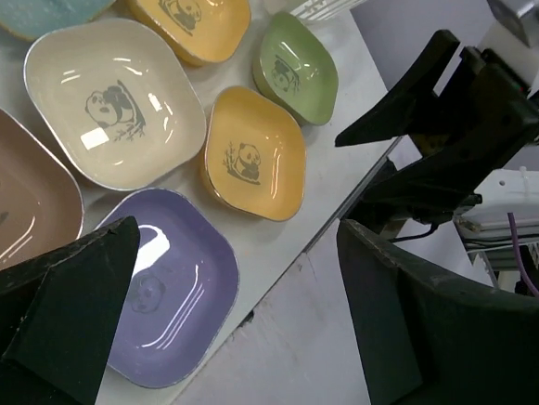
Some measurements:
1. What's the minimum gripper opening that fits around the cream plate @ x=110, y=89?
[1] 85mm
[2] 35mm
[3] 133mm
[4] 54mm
3
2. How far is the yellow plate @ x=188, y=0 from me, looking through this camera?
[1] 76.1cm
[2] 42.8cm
2
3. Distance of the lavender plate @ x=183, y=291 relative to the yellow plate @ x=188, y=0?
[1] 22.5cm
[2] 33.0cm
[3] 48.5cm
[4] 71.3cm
2
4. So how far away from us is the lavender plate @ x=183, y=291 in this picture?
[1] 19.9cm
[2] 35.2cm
2
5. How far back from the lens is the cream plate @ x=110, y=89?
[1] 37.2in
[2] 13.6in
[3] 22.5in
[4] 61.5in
2
